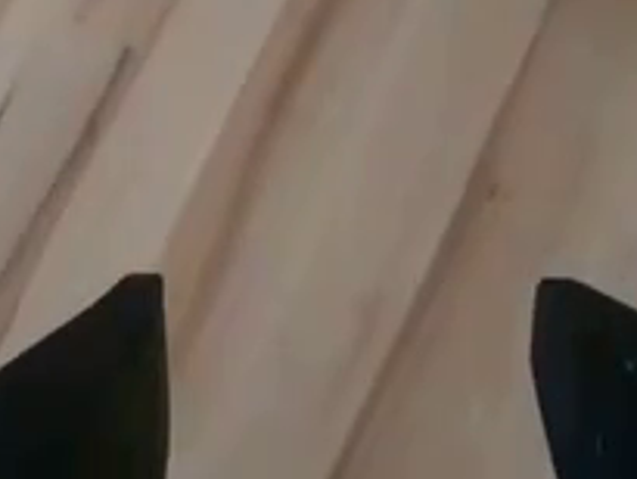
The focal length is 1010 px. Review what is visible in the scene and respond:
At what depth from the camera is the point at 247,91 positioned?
38.6 cm

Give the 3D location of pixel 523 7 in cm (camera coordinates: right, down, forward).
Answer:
(7.5, -8.6, 36.8)

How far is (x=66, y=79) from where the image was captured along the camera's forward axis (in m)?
0.40

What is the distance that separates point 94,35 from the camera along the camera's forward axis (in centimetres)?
40.4

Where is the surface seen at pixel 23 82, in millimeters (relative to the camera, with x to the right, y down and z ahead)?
(-122, -65, 407)

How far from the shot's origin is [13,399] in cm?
7.4

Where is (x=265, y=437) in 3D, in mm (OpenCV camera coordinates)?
(-19, 69, 363)

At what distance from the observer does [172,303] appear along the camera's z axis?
378mm

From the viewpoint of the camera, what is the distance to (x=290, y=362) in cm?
36.5

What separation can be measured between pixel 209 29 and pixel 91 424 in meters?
0.34

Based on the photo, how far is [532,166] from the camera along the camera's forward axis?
14.11 inches

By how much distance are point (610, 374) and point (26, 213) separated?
0.34 metres

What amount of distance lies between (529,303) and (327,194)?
8.2cm

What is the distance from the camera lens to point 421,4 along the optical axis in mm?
377

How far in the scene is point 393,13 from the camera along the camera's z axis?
0.38m
